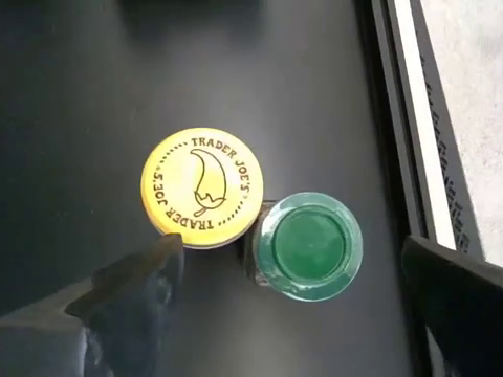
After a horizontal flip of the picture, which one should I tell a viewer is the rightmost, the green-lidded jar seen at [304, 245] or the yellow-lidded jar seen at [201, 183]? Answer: the yellow-lidded jar
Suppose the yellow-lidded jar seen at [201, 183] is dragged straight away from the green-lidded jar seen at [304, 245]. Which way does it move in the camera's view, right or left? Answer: left
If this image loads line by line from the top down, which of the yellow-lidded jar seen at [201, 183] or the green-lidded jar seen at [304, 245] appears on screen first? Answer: the yellow-lidded jar
